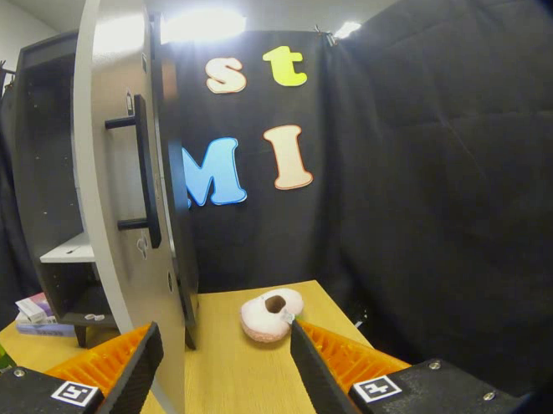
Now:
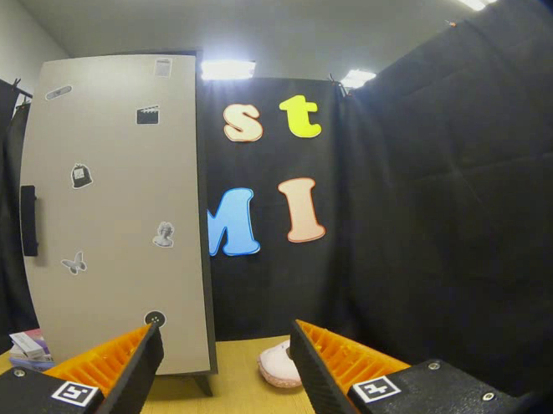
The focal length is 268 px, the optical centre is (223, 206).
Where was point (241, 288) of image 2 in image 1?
[228, 236]
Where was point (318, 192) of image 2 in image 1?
[305, 139]
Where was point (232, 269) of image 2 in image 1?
[219, 218]
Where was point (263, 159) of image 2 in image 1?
[247, 108]
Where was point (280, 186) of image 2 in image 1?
[266, 134]
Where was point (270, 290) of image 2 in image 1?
[260, 239]
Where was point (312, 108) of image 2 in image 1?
[297, 58]
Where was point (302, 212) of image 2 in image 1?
[289, 159]
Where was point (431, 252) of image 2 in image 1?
[419, 203]
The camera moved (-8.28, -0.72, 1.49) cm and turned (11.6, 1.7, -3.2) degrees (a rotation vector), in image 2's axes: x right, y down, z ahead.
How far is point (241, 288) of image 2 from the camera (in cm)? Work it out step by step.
Match in image 1: (228, 236)
Lens distortion: too large to triangulate
Depth ≈ 102.1 cm
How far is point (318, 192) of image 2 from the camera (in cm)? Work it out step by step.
Match in image 1: (305, 139)
Lens distortion: too large to triangulate
Depth ≈ 110.5 cm
